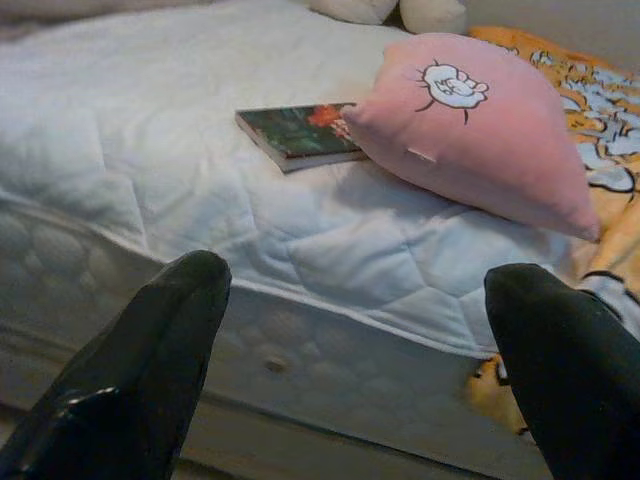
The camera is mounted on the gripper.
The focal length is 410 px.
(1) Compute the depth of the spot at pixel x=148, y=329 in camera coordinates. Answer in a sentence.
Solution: The z-distance from the camera to the spot at pixel x=148, y=329 is 2.5 inches.
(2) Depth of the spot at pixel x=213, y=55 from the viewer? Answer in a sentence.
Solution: From where the picture was taken, the spot at pixel x=213, y=55 is about 28.3 inches away.
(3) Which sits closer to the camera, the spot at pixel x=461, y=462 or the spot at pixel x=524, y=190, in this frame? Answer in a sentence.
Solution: Depth-wise, of the spot at pixel x=461, y=462 and the spot at pixel x=524, y=190, the nearer is the spot at pixel x=524, y=190.
